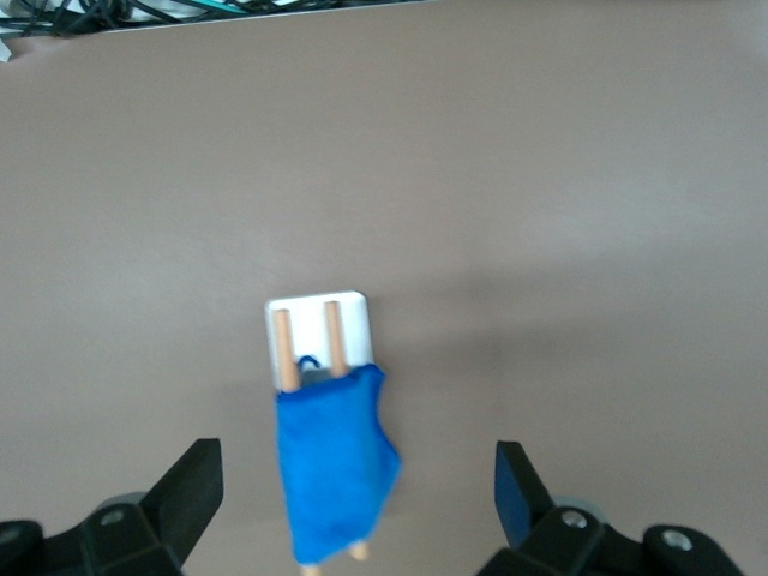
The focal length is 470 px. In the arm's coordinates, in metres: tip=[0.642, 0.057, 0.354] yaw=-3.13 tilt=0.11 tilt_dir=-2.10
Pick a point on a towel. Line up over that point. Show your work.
Towel: at (340, 462)
Going straight down, the gripper lands at: (361, 351)
Offset right in the picture ~ -0.020 m
Offset up in the picture ~ -0.084 m
Picture right, in the arm's axes = (cos(yaw), sin(yaw)) = (cos(-3.13), sin(-3.13)) = (-1.000, -0.012)
Picture up, in the arm's axes = (-sin(yaw), cos(yaw)) = (0.012, -1.000)
Move = offset right * picture right + offset up * picture up = -0.020 * (-1.000, -0.012) + (-0.084) * (0.012, -1.000) = (0.019, 0.084) m
Target = tip + move = (0.642, 0.057) + (0.019, 0.084) = (0.661, 0.141) m
Length of the move = sqrt(0.019**2 + 0.084**2) = 0.086 m
Already lined up (within 0.02 m)? 0.086 >= 0.02, so no
